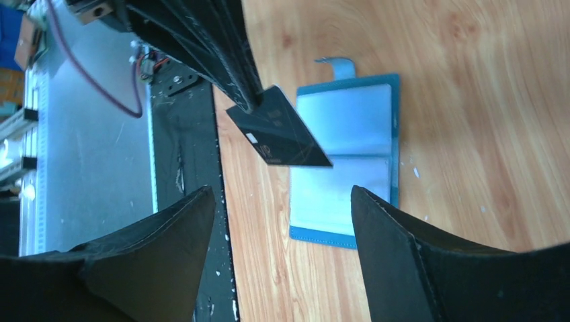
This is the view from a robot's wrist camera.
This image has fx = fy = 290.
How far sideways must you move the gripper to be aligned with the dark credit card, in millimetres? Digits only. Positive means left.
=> -1
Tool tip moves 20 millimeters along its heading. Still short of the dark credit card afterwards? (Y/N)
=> Y
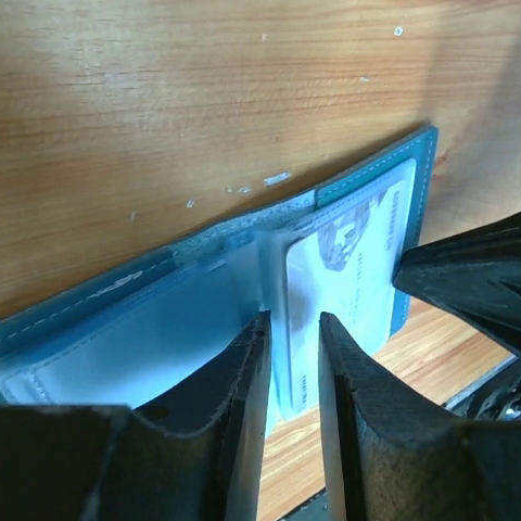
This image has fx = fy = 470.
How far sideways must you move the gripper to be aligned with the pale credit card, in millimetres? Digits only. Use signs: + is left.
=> -16
